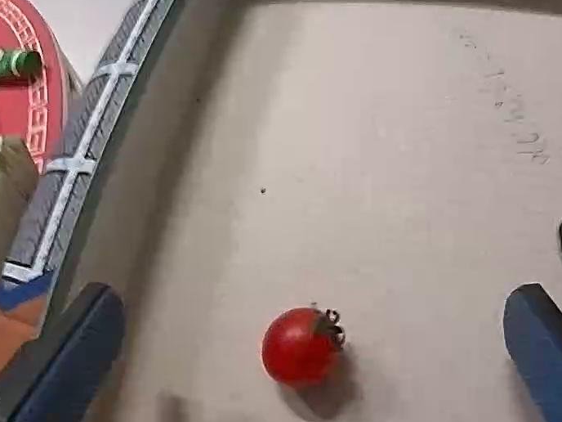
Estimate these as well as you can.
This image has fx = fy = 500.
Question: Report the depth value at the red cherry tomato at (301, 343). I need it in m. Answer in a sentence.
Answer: The red cherry tomato at (301, 343) lies at roughly 0.114 m from the camera.

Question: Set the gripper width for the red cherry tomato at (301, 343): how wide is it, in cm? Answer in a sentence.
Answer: The real-world width of the red cherry tomato at (301, 343) is close to 1.8 cm.

